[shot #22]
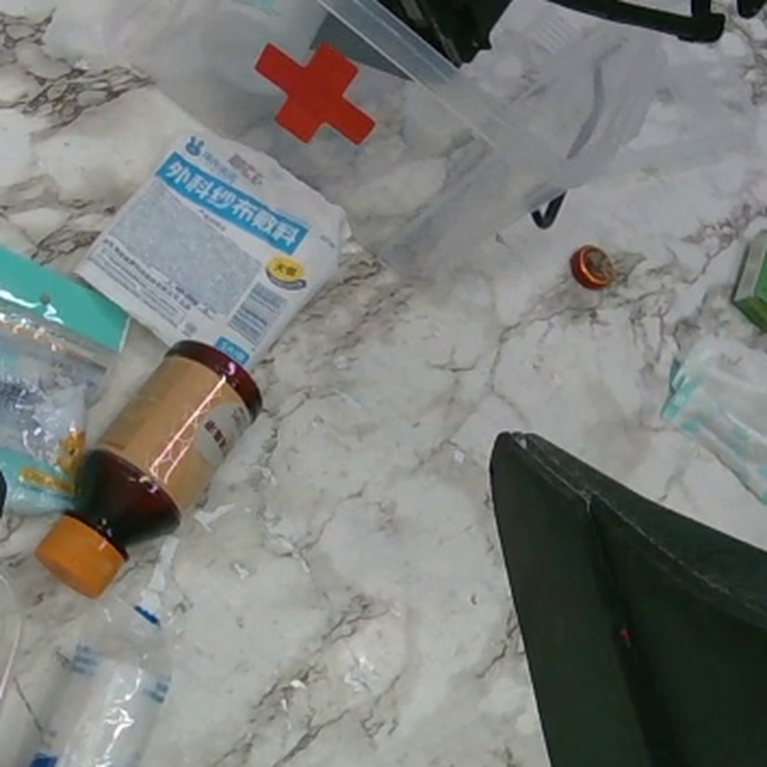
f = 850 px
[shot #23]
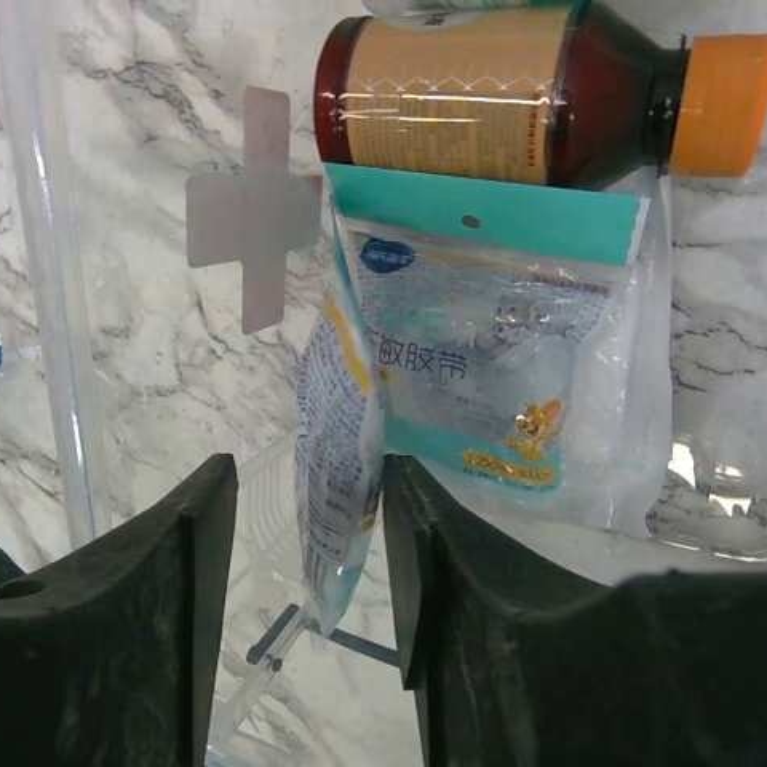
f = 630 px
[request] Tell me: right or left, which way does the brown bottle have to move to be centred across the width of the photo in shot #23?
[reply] left
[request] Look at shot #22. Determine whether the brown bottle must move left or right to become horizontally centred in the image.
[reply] right
